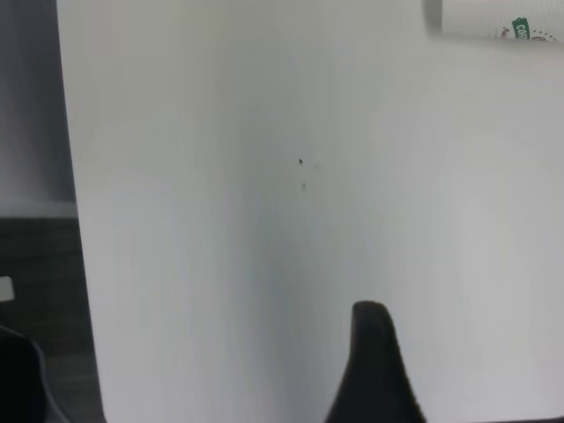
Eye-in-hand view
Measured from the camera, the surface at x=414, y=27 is 47cm away.
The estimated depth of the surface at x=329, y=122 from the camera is 48cm.
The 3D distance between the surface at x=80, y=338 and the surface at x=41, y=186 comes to 109cm.
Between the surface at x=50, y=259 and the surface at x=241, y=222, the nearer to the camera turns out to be the surface at x=241, y=222.
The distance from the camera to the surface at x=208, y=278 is 50cm.
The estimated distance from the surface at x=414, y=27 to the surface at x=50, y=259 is 135cm.
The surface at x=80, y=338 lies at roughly 151cm from the camera.
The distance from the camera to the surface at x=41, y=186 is 54cm.
